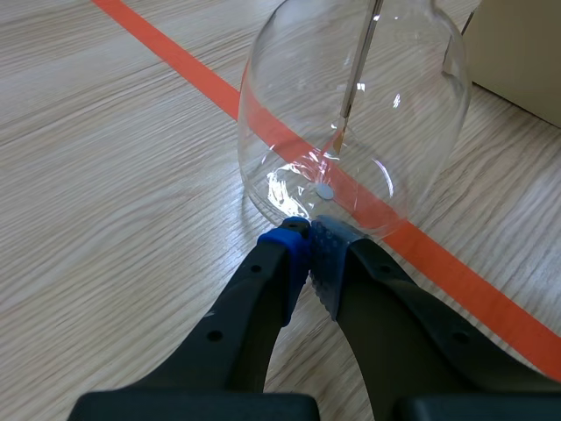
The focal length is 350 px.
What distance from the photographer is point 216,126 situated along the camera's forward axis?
21.3cm

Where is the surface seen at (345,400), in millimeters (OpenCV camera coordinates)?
(24, 70, 131)

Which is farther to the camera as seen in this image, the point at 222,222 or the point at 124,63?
the point at 124,63

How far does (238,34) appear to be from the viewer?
0.276 meters

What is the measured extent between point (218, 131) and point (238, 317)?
0.525 ft

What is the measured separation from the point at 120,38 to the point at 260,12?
118 mm

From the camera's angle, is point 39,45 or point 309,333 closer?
point 309,333

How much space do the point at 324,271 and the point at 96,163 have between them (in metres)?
0.150

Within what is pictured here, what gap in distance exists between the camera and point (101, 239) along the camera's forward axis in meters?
0.166

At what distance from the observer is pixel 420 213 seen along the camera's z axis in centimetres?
18.3

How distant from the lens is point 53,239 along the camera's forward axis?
0.165 meters

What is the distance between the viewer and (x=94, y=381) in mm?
131

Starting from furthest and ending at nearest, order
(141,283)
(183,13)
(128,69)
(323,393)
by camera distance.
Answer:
(183,13) → (128,69) → (141,283) → (323,393)

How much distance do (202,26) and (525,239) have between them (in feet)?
0.903

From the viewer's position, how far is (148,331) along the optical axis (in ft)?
0.467

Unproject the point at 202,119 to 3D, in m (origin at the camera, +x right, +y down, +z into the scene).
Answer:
(-0.051, -0.062, 0.216)

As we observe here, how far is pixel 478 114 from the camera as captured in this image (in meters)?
0.232
